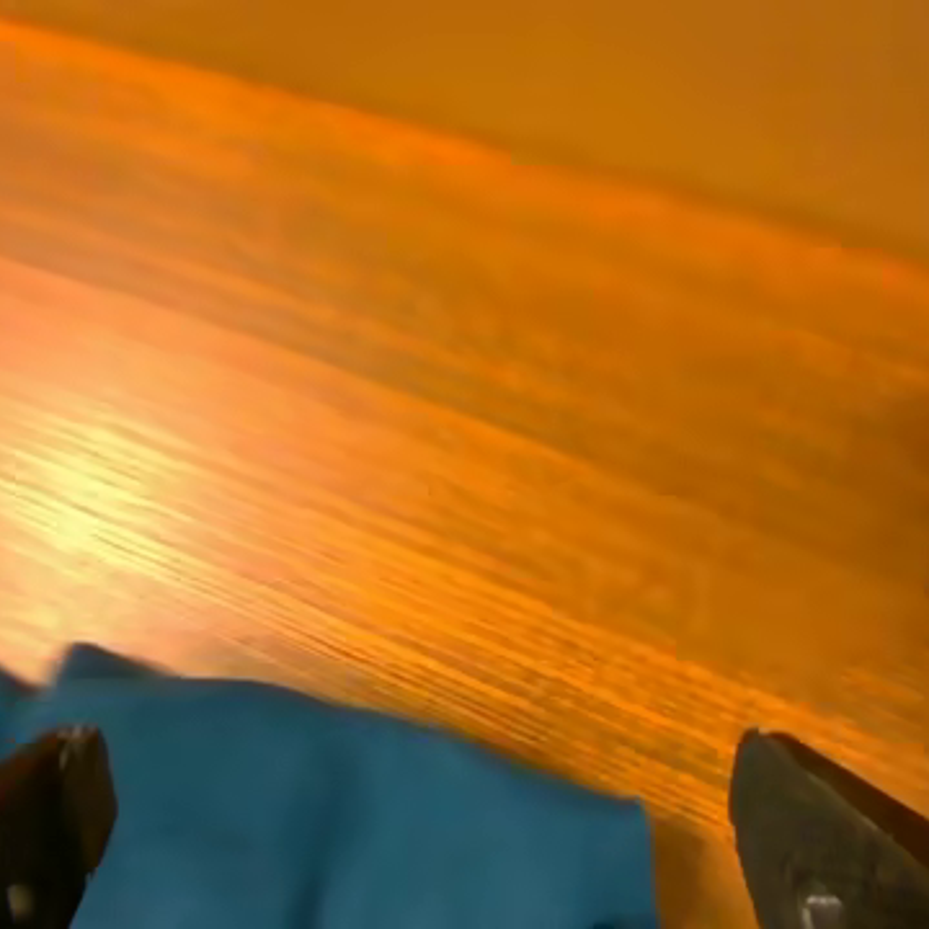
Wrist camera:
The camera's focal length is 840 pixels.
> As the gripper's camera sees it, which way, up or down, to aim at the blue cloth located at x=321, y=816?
Down
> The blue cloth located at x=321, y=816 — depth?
Around 21.7cm
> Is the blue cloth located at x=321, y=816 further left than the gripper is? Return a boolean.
True
